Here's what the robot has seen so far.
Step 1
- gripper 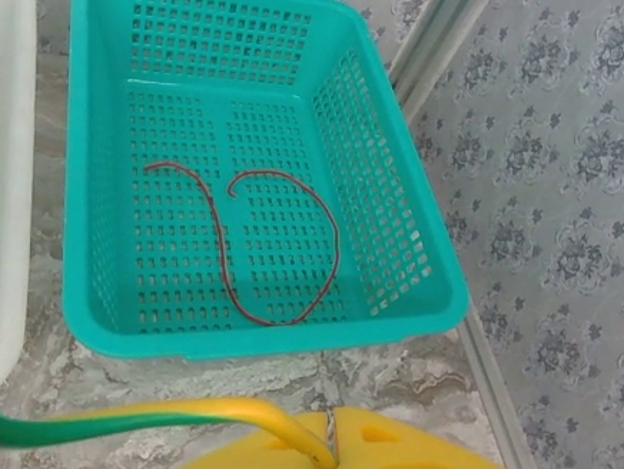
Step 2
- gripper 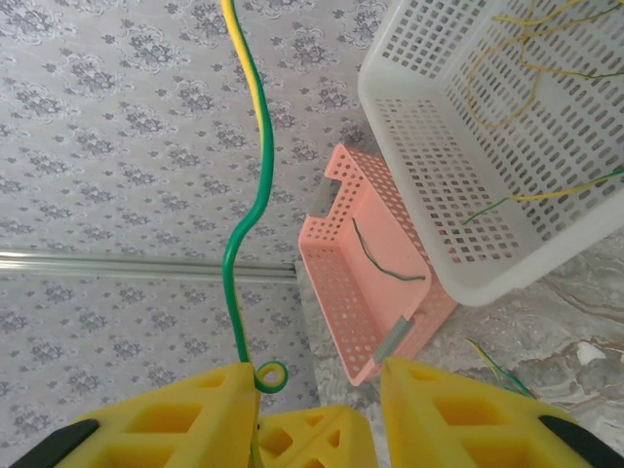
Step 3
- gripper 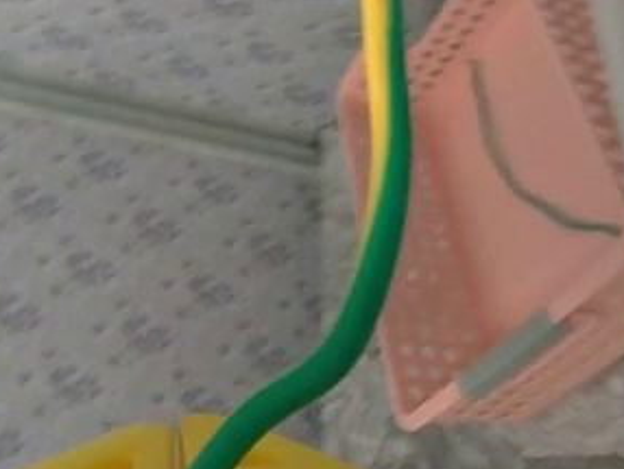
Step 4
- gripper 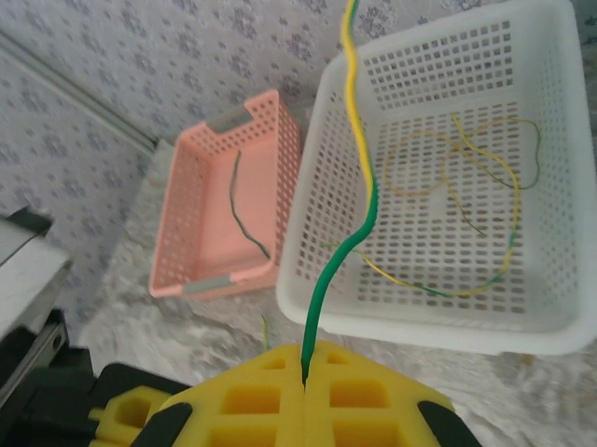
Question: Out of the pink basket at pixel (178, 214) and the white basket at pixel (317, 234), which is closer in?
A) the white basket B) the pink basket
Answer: A

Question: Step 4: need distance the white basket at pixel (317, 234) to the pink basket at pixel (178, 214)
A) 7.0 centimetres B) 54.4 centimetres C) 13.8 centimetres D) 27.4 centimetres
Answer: D

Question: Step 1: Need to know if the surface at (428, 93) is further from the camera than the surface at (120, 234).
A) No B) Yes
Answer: B

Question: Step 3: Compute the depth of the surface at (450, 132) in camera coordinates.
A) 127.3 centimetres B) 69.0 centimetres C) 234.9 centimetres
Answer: B

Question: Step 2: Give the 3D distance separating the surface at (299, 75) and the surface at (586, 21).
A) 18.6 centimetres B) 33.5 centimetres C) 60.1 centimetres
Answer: B

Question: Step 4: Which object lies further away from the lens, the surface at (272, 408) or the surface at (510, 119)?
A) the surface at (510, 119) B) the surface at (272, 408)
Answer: A

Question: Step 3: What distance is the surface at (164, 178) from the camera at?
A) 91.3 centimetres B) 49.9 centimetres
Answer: A

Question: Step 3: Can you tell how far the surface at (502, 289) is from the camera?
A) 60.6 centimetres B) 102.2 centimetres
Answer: A

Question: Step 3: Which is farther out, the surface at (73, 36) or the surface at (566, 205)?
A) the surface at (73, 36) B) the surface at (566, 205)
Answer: A

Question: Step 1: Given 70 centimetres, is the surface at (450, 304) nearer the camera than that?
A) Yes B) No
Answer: A

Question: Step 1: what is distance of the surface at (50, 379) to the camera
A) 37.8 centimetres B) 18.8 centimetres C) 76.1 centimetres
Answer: A

